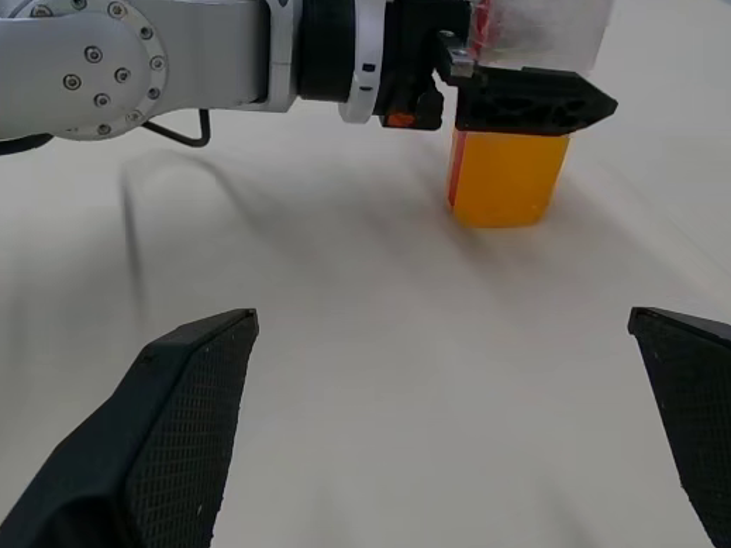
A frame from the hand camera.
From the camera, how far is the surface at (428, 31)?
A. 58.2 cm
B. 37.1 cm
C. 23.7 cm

C

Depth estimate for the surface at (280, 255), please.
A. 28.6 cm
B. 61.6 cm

A

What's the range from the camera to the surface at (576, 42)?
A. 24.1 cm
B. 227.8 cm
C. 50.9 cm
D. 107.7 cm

A

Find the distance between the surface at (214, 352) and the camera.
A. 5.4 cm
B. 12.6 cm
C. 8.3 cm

C

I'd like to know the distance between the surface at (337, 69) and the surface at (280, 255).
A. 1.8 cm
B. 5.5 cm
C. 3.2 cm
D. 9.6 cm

D

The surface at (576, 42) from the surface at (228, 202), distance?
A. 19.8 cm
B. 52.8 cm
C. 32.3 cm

A

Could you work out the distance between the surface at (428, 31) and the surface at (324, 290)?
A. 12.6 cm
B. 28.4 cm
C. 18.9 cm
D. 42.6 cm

A

